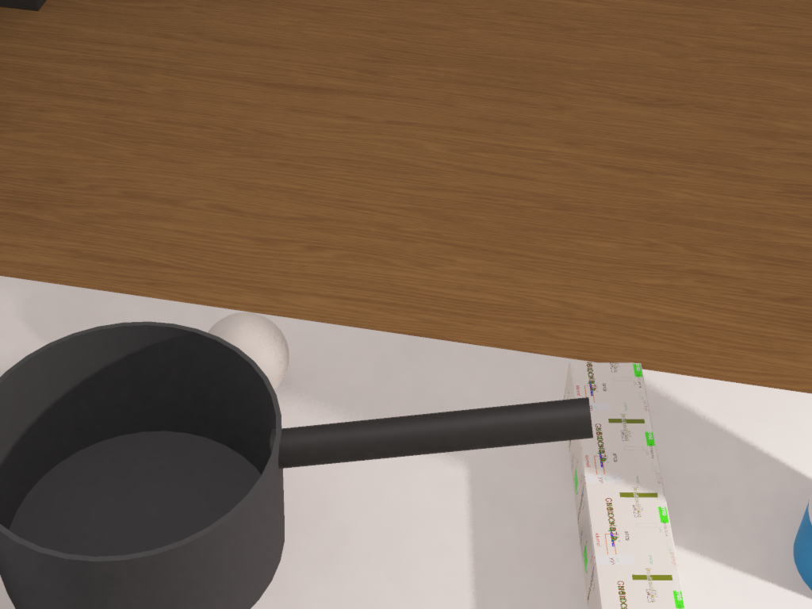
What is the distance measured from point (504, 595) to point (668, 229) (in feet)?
4.732

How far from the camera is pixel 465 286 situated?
201.1cm

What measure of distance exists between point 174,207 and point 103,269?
6.95 inches

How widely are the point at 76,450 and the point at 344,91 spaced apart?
5.379 ft

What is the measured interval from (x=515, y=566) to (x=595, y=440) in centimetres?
8.9

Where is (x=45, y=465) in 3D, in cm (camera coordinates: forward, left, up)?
(80.2, 21.9, -9.8)

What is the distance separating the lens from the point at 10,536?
66.1cm

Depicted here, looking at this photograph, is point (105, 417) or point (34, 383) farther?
point (105, 417)

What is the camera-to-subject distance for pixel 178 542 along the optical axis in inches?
25.97

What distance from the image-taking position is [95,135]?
2273 millimetres

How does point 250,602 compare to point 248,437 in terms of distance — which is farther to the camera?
point 248,437

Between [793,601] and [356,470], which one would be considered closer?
[793,601]

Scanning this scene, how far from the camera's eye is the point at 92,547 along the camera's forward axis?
76.7 centimetres

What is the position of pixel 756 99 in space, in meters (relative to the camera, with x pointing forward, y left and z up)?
(2.388, -0.635, 0.371)

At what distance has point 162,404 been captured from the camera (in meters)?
0.816

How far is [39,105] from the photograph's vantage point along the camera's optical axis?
2335 millimetres

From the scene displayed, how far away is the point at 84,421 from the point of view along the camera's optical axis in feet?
2.649
